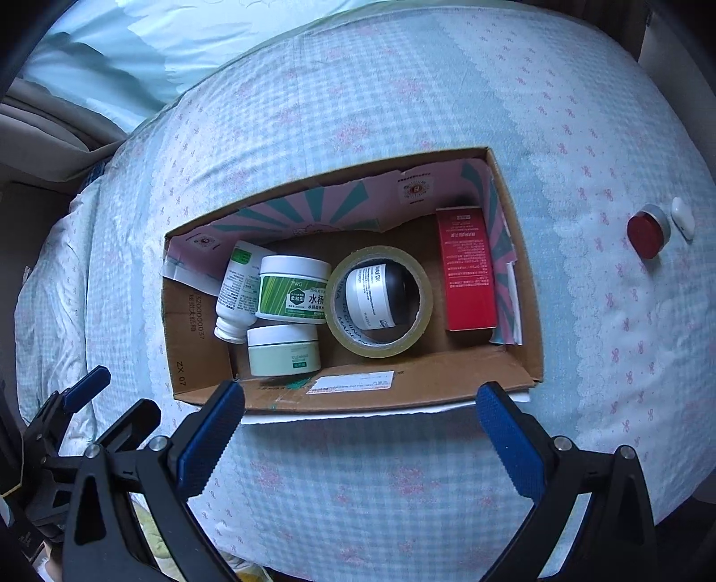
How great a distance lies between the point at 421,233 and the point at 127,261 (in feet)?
1.781

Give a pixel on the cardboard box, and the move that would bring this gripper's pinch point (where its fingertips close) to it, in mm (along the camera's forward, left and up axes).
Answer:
(197,376), offset (121, 172, -37)

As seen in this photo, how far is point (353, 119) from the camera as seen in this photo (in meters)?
0.286

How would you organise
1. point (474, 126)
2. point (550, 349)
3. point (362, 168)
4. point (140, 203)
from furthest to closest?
point (140, 203) → point (474, 126) → point (550, 349) → point (362, 168)

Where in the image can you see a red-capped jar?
[649, 233]

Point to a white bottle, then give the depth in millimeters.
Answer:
[235,286], 259 millimeters

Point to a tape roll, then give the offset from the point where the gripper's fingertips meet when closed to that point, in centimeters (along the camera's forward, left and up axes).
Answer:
(380, 309), offset (9.1, -1.6, 3.5)

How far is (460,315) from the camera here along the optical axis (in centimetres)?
21.0

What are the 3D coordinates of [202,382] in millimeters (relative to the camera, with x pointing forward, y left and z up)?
(254, 168, -81)

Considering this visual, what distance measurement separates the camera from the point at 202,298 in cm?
27.5

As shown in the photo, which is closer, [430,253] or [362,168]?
[362,168]

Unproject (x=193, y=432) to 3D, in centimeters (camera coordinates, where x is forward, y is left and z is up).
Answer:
(7.1, 5.3, -4.0)

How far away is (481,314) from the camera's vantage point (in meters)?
0.206

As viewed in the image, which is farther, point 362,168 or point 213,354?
point 213,354

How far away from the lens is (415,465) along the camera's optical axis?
0.248 meters

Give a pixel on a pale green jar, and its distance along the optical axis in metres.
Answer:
(284, 351), 0.228 metres

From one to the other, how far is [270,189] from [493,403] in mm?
208

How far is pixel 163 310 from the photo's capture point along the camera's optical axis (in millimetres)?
227

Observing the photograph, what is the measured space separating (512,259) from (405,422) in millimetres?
183

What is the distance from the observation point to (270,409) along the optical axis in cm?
18.8

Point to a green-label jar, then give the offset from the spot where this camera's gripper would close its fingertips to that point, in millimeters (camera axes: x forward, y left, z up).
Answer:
(291,291), offset (97, 57, 50)

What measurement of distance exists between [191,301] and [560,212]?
409mm

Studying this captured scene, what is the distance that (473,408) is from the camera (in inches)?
9.42
